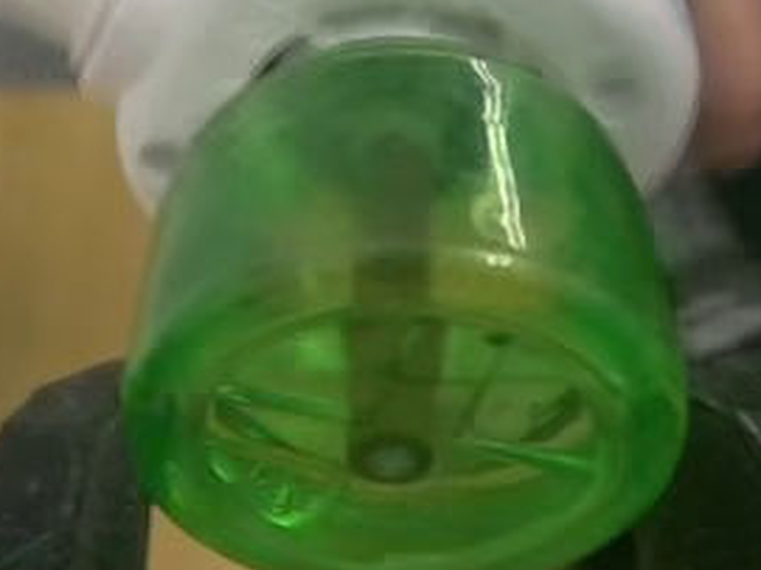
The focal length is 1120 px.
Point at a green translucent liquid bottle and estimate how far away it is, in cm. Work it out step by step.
Pixel: (402, 380)
Opposite edges: (144, 317), (669, 317)
Apparent span = 669 - 144 = 525 px
Physical span ≈ 3.7 cm
Depth = focal length · physical span / apparent span = 1120 · 3.7 / 525 = 7.9 cm
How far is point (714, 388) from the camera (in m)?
0.08
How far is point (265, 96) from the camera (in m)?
0.09
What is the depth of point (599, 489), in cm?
7.9
